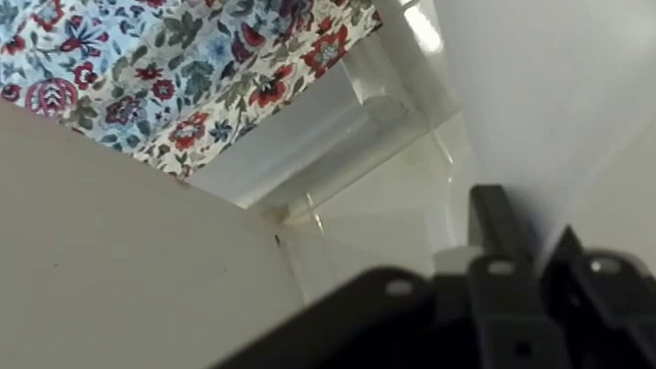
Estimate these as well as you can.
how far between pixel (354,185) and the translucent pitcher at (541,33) 42.8cm
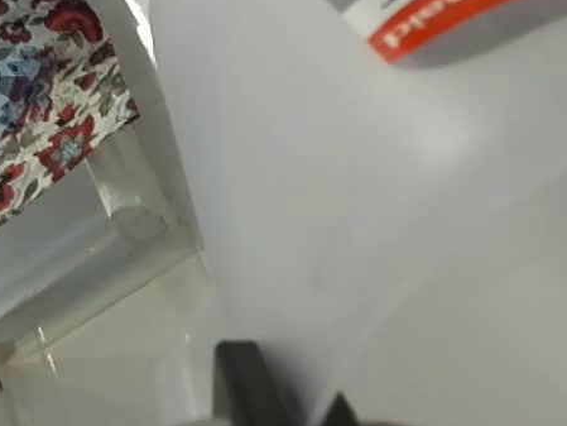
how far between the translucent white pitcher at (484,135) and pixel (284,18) 5.7cm
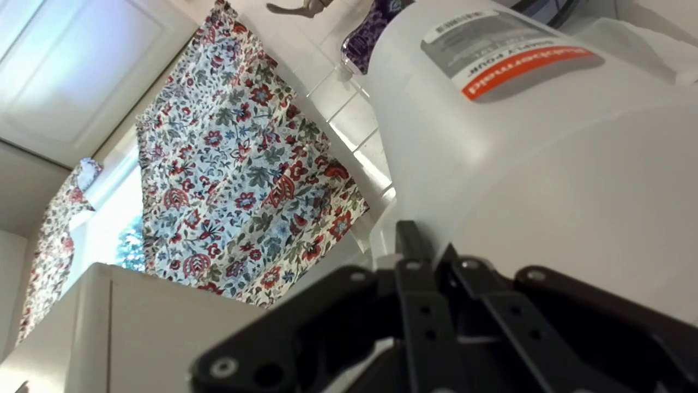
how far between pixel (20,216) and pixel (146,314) 188.2cm
